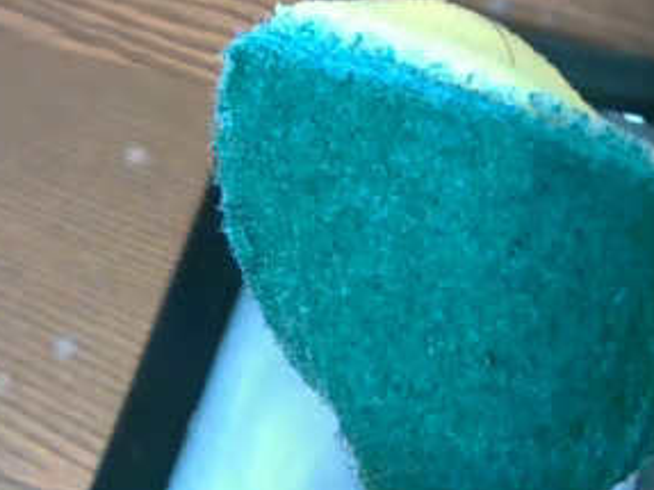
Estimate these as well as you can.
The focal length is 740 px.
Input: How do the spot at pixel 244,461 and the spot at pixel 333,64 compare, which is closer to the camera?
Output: The spot at pixel 333,64
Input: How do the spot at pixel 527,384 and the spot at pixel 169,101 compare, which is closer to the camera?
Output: The spot at pixel 527,384
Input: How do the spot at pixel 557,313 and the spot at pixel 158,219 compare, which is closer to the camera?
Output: The spot at pixel 557,313
